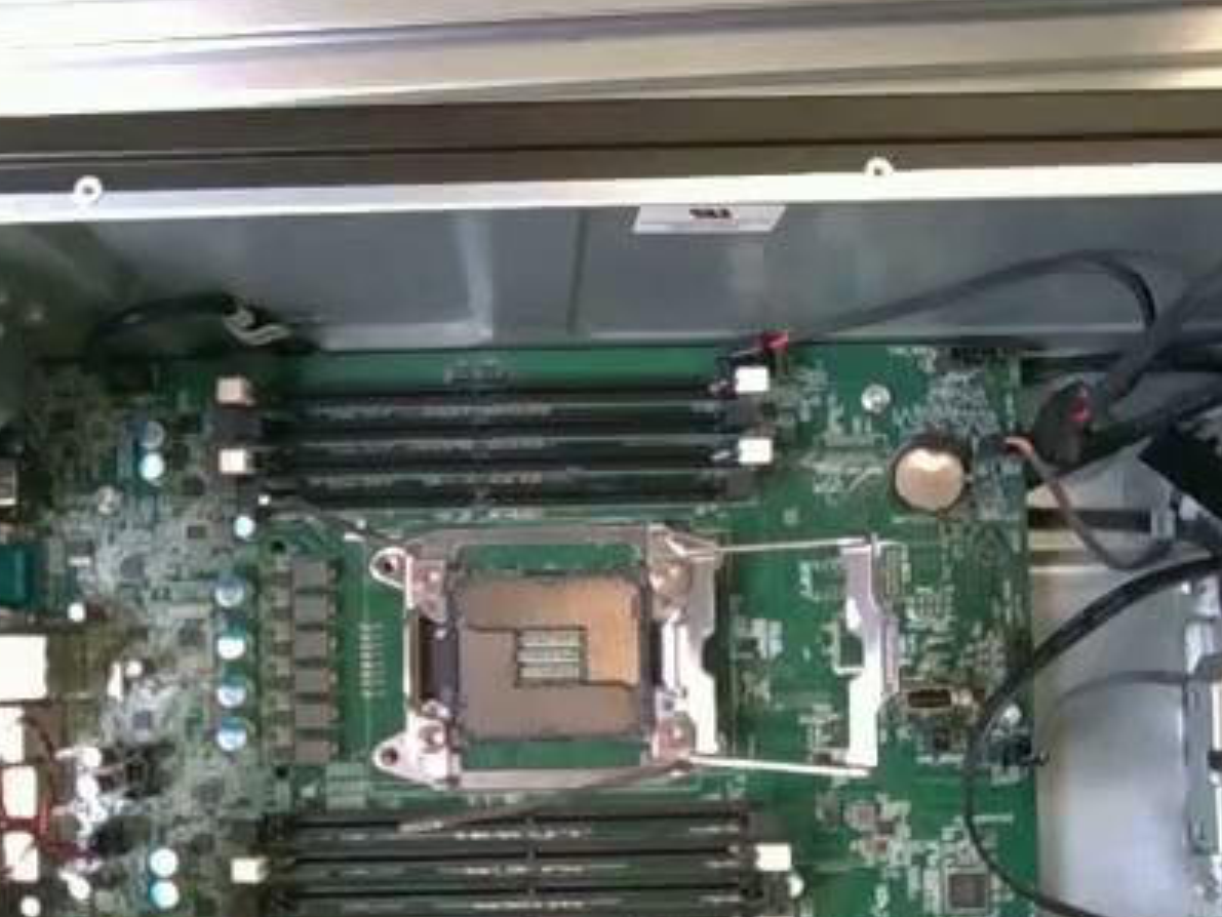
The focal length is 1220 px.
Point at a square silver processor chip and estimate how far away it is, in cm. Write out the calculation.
Position in the image: (558, 675)
Edges: (404, 658), (703, 658)
Size in the image = 703 - 404 = 299 px
Actual size ≈ 8.7 cm
Distance from the camera = focal length × actual size / size in the image = 1220 × 8.7 / 299 = 35.5 cm
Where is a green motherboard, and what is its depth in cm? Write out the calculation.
Position in the image: (635, 601)
Edges: (67, 806), (964, 739)
Size in the image = √((964 - 67)² + (806 - 739)²) = 899 px
Actual size ≈ 26.4 cm
Distance from the camera = focal length × actual size / size in the image = 1220 × 26.4 / 899 = 35.8 cm
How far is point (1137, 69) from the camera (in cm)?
36.8
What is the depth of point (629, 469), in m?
0.36
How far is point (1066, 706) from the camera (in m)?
0.37
